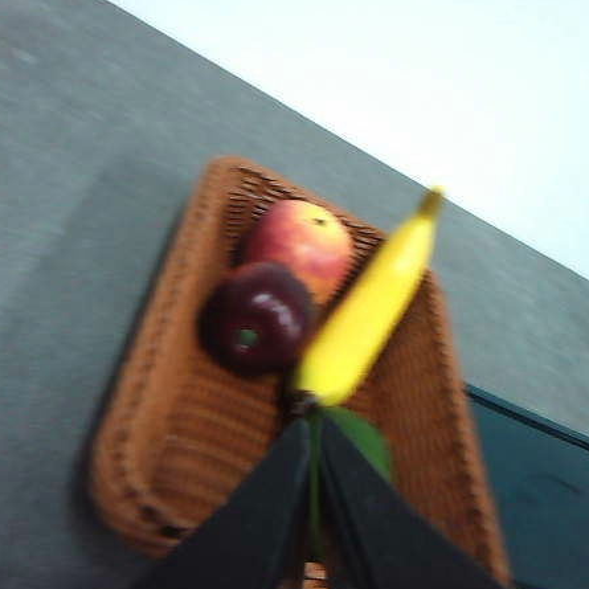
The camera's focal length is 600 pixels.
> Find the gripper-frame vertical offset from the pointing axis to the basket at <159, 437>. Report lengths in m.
down by 0.091 m
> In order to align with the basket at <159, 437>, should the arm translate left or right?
left
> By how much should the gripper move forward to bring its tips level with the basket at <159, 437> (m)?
0.134 m
